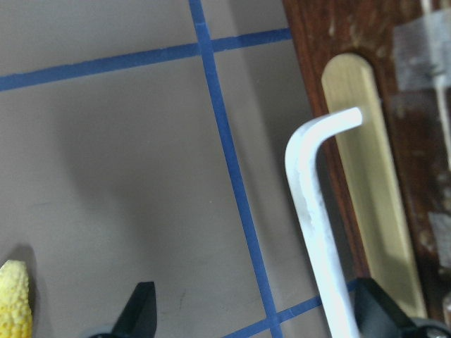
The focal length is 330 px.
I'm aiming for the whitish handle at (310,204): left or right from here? right
